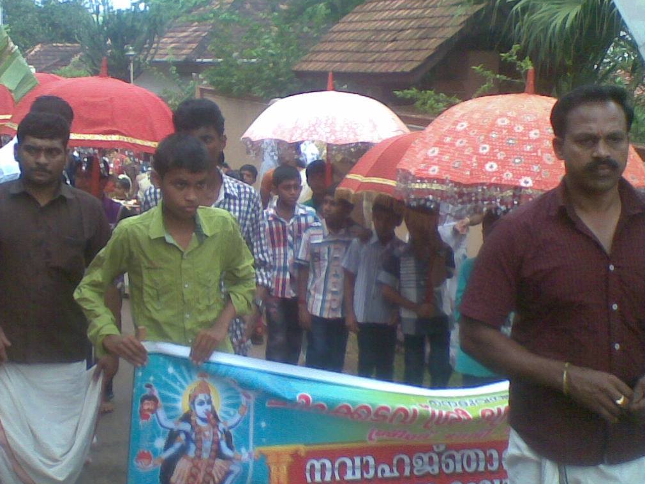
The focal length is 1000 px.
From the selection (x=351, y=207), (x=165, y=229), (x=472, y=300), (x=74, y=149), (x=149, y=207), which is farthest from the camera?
(x=74, y=149)

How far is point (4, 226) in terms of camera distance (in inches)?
161

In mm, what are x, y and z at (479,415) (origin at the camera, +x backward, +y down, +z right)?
(-3985, 686, 620)

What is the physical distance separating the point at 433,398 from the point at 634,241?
138 centimetres

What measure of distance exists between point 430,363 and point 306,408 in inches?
103

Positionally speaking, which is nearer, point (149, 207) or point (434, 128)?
point (149, 207)

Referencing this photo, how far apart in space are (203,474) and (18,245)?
124 cm

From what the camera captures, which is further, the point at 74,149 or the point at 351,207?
the point at 74,149

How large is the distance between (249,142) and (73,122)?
184cm

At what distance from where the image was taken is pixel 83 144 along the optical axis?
24.6ft

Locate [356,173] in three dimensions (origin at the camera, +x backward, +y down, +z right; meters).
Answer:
(-6.61, -0.44, 0.22)

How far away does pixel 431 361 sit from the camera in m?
6.35

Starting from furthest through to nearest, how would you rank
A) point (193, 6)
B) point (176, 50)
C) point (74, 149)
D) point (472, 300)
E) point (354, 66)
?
point (193, 6), point (176, 50), point (354, 66), point (74, 149), point (472, 300)

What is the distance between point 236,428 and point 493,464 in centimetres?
108

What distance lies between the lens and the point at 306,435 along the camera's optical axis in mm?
3857

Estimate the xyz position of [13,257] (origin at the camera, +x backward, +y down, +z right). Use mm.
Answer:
(-4102, 64, -1283)

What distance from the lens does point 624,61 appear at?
33.0ft

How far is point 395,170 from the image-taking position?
20.7 feet

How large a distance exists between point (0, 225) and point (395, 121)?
499cm

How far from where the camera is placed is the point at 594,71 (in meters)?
9.88

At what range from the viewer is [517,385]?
9.74 feet

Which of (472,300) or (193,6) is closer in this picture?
(472,300)

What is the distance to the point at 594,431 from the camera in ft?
9.15
